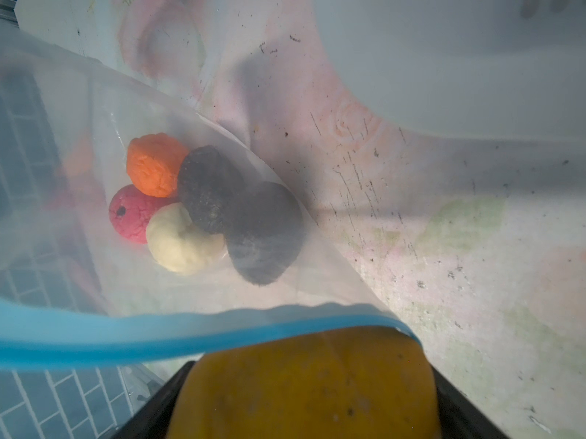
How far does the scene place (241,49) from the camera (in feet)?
0.684

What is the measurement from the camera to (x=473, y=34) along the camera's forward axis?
0.404 ft

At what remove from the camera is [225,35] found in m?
0.216

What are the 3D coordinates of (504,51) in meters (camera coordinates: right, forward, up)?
(0.101, 0.118, 0.075)

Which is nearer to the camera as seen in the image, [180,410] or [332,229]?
[180,410]

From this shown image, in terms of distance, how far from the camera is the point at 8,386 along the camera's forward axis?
1.752ft

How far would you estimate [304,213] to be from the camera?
0.205 metres

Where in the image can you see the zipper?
[96,333]

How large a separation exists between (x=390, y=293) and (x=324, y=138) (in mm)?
116

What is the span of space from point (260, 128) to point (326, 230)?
0.098m

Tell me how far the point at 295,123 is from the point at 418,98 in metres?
0.087

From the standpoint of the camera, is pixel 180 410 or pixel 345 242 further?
pixel 345 242

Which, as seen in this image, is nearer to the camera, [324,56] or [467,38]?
[467,38]

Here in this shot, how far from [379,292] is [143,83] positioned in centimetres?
33.4

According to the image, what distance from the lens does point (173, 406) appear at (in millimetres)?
72

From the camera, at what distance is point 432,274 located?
0.157 meters

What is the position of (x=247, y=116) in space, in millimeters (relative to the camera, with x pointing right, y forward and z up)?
(-39, 220, 83)

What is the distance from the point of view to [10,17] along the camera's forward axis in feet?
1.744
